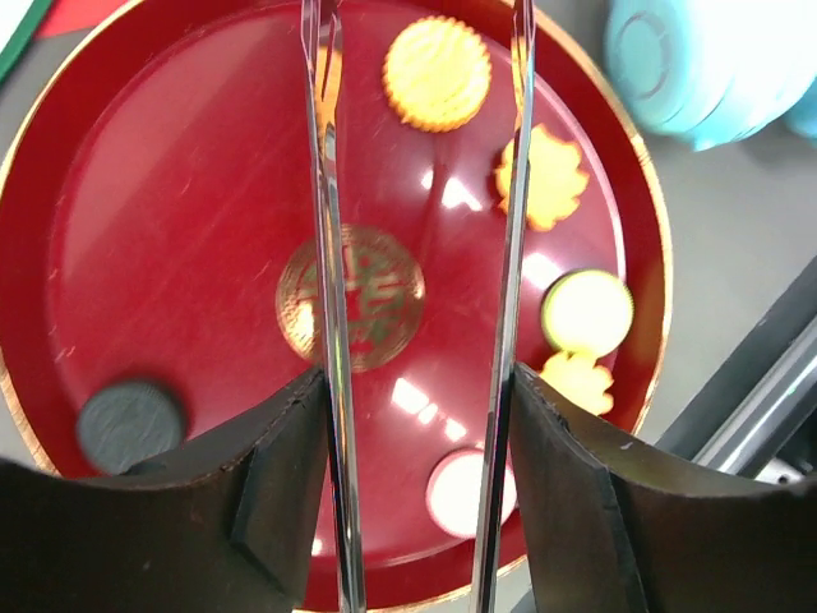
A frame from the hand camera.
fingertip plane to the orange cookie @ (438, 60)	14.7 cm
